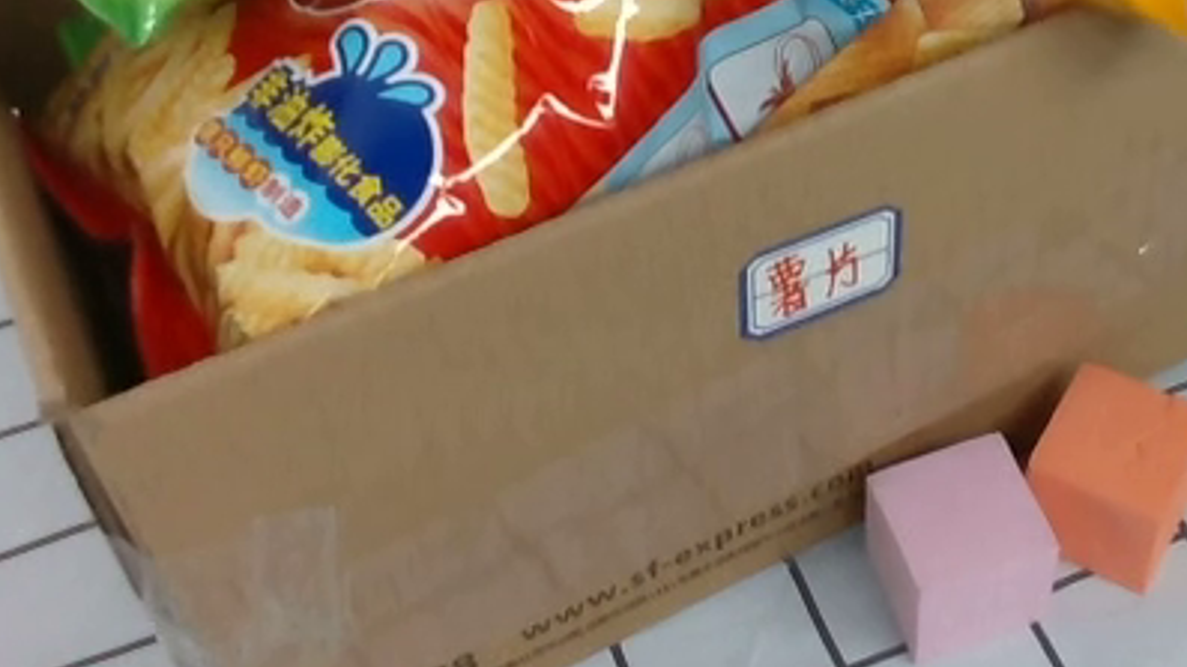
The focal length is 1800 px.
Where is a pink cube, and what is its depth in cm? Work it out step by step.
Location: (964, 542)
Edge pixels: (932, 457), (995, 637)
Size in the image = √((995 − 932)² + (637 − 457)²) = 191 px
Real size ≈ 4.8 cm
Depth = focal length × real size / size in the image = 1800 × 4.8 / 191 = 45.2 cm
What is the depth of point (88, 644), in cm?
45.7
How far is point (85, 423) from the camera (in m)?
0.308
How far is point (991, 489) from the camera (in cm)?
44.0
